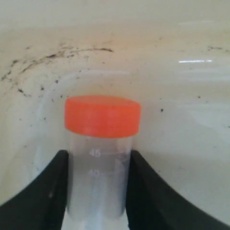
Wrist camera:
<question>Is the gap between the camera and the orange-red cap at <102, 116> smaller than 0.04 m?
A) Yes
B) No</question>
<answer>B)</answer>
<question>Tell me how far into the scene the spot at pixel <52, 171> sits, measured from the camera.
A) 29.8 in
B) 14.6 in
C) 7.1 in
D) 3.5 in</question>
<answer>D)</answer>
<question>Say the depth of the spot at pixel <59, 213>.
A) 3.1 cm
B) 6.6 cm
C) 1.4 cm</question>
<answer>B)</answer>
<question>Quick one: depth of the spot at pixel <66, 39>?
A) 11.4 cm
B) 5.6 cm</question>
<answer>A)</answer>
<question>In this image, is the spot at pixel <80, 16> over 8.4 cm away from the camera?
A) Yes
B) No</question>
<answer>A)</answer>
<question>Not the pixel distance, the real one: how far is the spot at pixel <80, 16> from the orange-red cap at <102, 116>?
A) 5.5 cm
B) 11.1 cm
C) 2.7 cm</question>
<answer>A)</answer>
